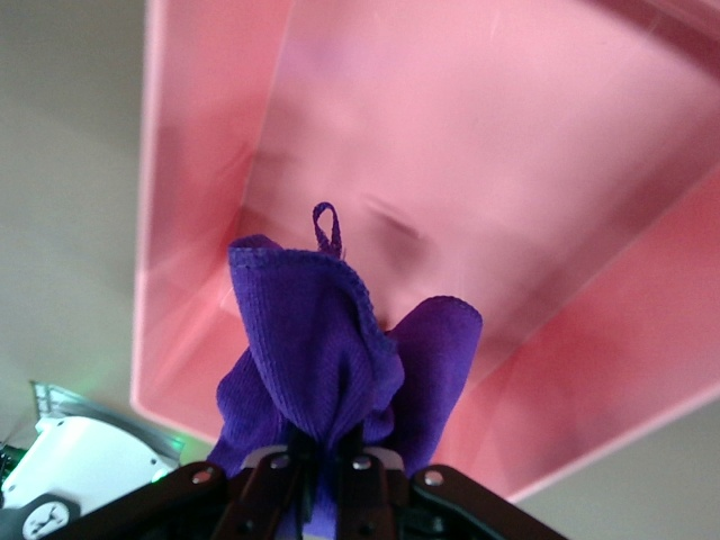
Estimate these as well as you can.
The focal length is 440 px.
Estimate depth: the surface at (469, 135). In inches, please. roughly 8.9 inches
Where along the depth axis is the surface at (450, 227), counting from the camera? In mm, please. roughly 262 millimetres
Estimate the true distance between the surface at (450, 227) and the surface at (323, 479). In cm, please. roughly 17.4 centimetres
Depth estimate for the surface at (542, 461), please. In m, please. roughly 0.241 metres
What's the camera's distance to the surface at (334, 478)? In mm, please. roughly 127 millimetres
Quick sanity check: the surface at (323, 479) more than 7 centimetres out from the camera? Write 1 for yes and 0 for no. 1
